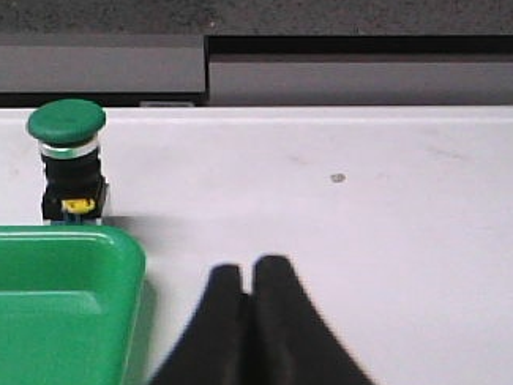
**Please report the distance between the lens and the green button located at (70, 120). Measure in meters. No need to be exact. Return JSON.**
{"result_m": 0.38}

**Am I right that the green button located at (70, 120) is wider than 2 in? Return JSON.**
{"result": false}

